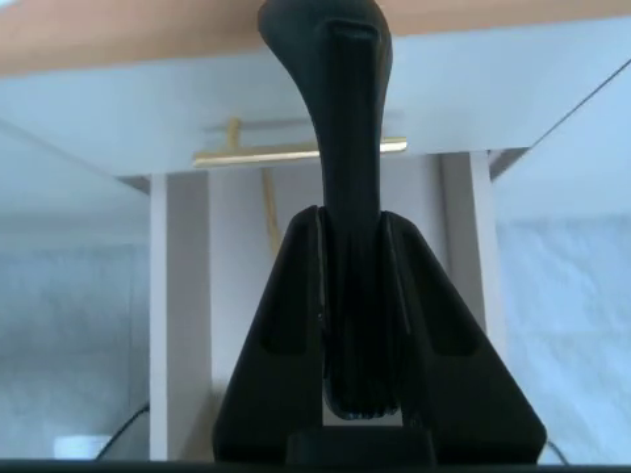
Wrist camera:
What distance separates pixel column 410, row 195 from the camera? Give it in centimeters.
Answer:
53.3 cm
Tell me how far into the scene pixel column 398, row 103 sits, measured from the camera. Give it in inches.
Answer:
11.2 in
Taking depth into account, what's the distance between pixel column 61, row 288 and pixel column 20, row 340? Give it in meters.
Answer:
0.145 m
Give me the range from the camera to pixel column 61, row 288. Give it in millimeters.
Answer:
930 mm
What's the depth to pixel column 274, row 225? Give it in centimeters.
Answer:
52.6 cm
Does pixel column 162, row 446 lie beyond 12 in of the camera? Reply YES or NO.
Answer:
YES
